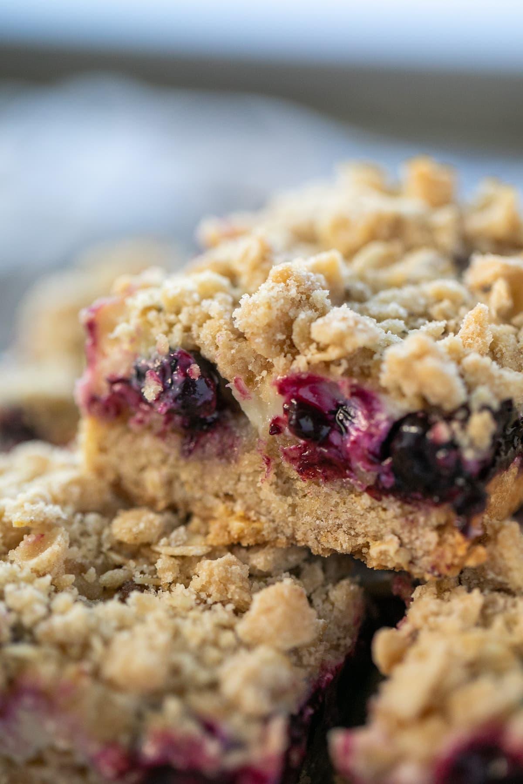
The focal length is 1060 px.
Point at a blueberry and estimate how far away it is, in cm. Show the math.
Position in the image: (183, 387)
Opposite edges: (140, 360), (217, 412)
Span in pixels = √((217 - 140)² + (412 - 360)²) = 93 px
True span ≈ 1.2 cm
Distance = focal length · true span / span in pixels = 1060 · 1.2 / 93 = 13.7 cm
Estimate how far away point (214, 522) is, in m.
0.141
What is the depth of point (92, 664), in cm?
11.6
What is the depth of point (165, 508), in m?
0.147
